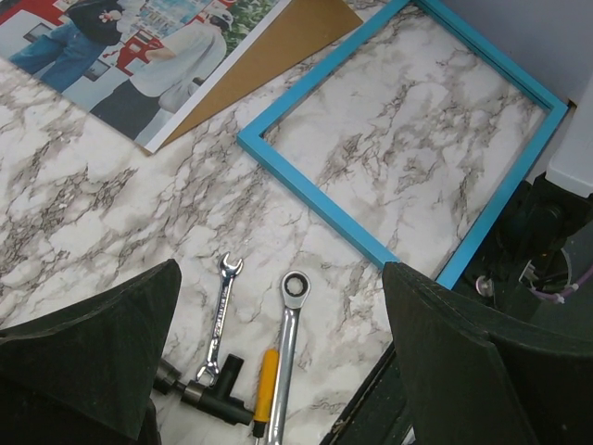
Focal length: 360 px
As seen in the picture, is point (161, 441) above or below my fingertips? below
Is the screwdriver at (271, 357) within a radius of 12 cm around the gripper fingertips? no
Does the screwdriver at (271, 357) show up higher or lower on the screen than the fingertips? lower
